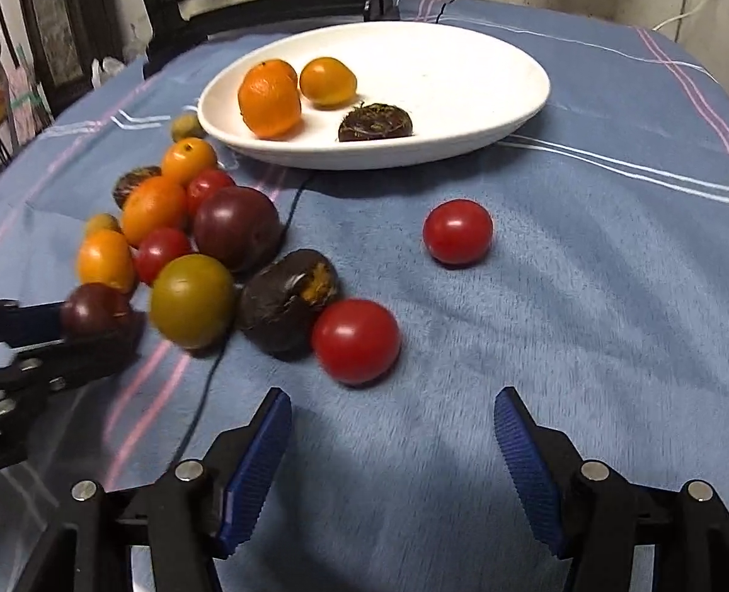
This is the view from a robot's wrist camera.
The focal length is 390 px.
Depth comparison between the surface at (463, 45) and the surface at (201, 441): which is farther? The surface at (463, 45)
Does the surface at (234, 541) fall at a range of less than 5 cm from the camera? Nope
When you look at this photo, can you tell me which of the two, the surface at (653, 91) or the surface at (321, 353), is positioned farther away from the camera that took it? The surface at (653, 91)
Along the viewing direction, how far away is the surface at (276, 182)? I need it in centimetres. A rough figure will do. 22 cm
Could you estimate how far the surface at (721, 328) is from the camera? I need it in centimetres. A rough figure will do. 12 cm
